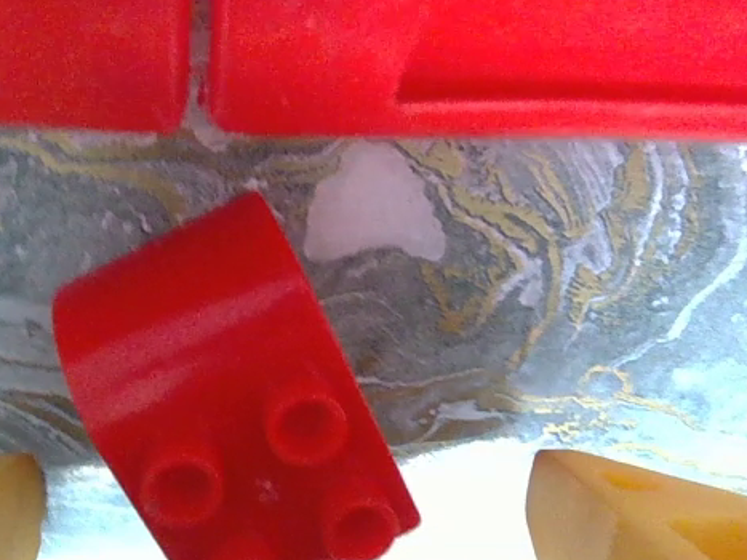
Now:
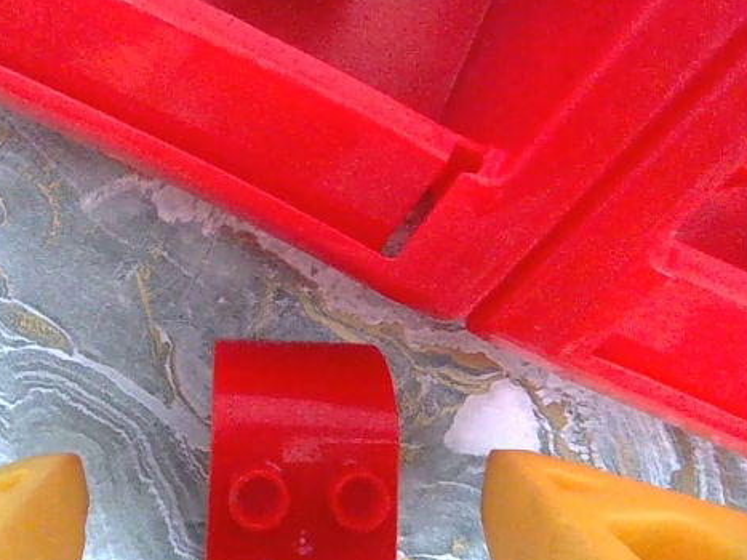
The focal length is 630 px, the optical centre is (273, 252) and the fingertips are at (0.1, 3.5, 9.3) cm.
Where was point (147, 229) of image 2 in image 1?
out of view
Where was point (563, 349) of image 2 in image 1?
[351, 118]
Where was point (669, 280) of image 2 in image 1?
out of view
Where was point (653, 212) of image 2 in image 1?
out of view
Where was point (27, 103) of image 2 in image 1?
out of view
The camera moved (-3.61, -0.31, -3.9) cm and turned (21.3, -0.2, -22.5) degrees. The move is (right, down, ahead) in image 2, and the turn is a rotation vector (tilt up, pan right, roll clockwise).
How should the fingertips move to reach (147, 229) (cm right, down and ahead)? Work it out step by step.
Same point in image 1: out of view, so can't triangulate
Depth by eye ≈ 12.3 cm
Right of the camera = (x − centre x) × depth / focal length = (147 − 273) × 12.3 / 630 = -2.5 cm
Down from the camera = (y − centre y) × depth / focal length = (229 − 252) × 12.3 / 630 = -0.4 cm
Offset = (right, down, depth) − fingertips = (-2.5, -0.4, 12.3) − (0.1, 3.5, 9.3) = (-2.6, -3.9, 3.0) cm
Between the fingers? no
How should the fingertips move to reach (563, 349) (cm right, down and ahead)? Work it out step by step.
Same point in image 1: (351, 118)
Lens distortion: small
With the camera's turn undone = (351, 118) rotated by (-21.3, 0.2, 22.5) degrees = (353, 390)
Shift in x = 353 − 563 = -210 px
Pixels from centre = 353 − 273 = 80 px
Depth = (focal length × move right − pixels from centre × move ahead) / shift = (630 × (-3.61) − 80 × (-3.9)) / (-210) = (-2274.3 − (-312)) / (-210) = -1962.3 / (-210) = 9.3 cm
Right of the camera = (x − centre x) × depth / focal length = (563 − 273) × 9.3 / 630 = 4.3 cm
Down from the camera = (y − centre y) × depth / focal length = (349 − 252) × 9.3 / 630 = 1.4 cm
Offset = (right, down, depth) − fingertips = (4.3, 1.4, 9.3) − (0.1, 3.5, 9.3) = (4.2, -2.1, 0.0) cm
Between the fingers? maybe
